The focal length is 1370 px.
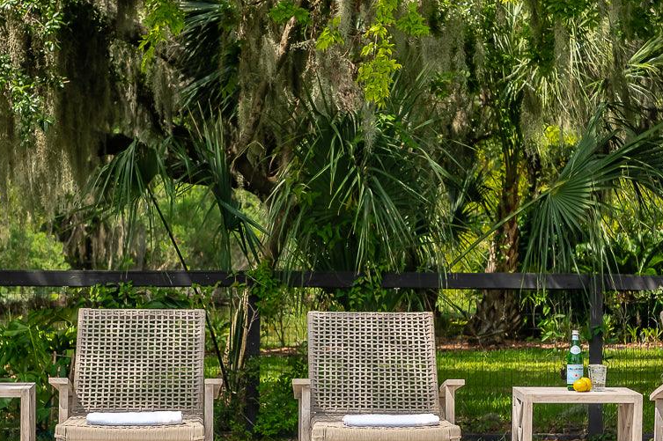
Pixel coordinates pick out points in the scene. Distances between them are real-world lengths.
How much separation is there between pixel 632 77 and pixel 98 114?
199 inches

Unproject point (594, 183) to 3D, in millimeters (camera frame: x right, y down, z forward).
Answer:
(1465, -205, 7634)

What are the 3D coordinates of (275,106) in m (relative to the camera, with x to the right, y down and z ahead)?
(-0.41, -0.84, 10.16)

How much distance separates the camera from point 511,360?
805 centimetres

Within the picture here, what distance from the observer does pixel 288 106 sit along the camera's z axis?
1014 cm

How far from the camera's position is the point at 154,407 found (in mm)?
6708

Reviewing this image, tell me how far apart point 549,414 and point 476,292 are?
43.6 inches

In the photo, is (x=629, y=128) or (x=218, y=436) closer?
(x=218, y=436)

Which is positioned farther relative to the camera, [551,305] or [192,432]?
[551,305]

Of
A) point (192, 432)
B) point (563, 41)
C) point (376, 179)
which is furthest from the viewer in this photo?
point (563, 41)

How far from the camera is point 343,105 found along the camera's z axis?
28.7 ft

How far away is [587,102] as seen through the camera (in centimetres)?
1196

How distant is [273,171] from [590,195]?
13.5 ft

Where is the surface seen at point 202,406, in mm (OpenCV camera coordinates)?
(-628, 902, 6653)

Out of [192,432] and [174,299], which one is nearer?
[192,432]

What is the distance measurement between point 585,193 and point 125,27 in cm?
429

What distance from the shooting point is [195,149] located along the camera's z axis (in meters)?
7.86

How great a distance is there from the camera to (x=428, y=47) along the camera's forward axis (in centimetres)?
973

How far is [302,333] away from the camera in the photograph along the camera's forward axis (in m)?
7.55

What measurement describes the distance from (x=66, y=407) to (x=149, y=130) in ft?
17.2

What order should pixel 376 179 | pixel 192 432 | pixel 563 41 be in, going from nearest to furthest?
1. pixel 192 432
2. pixel 376 179
3. pixel 563 41

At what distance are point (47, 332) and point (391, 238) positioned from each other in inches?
78.3

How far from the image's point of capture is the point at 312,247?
7620mm
